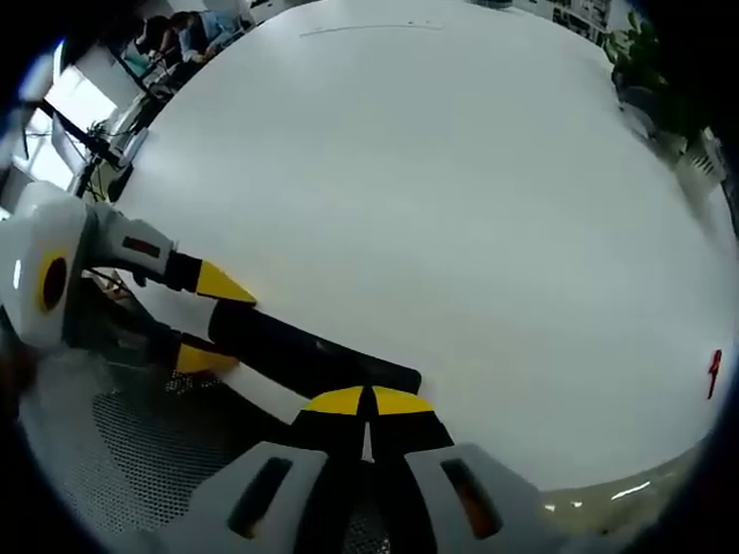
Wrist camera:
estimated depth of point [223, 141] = 9.2 inches
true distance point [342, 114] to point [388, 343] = 8.4 inches
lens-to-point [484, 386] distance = 5.0 inches
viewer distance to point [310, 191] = 7.2 inches
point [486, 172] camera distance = 6.3 inches
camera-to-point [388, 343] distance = 5.7 inches
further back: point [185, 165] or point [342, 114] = Point [185, 165]
